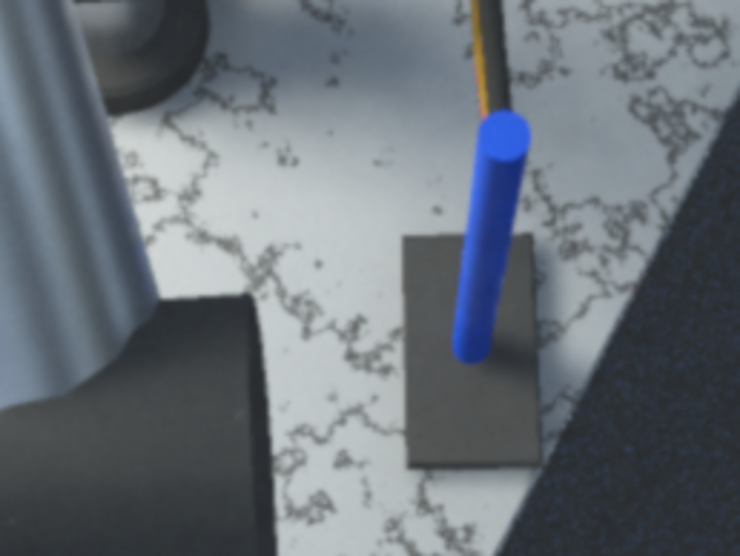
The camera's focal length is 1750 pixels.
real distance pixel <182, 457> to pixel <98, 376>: 2.6 cm
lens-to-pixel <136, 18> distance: 94.4 cm
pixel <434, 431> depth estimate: 92.8 cm
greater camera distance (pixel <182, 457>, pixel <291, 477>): pixel <291, 477>
